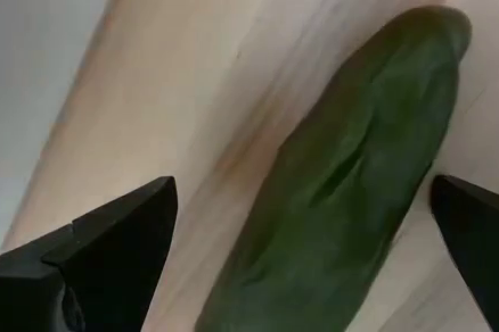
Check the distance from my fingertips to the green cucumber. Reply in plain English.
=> About 2.6 centimetres straight-line.
